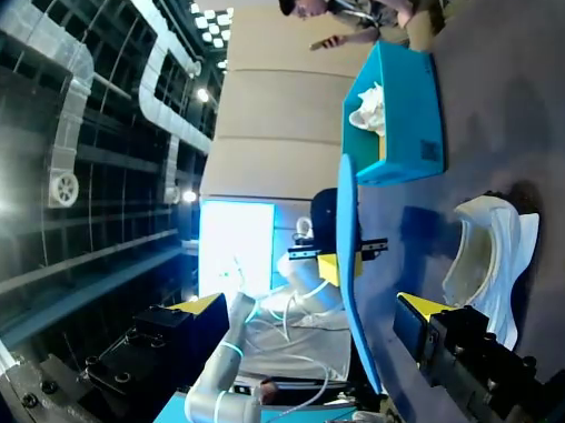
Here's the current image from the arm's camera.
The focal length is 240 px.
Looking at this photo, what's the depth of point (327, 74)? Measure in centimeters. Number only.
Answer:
222.6
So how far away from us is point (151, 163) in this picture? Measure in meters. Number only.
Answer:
4.973
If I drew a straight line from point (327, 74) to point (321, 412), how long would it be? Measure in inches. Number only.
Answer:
151.0
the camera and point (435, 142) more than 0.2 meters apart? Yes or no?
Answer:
Yes.
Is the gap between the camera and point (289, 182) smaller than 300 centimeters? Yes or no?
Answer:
Yes.
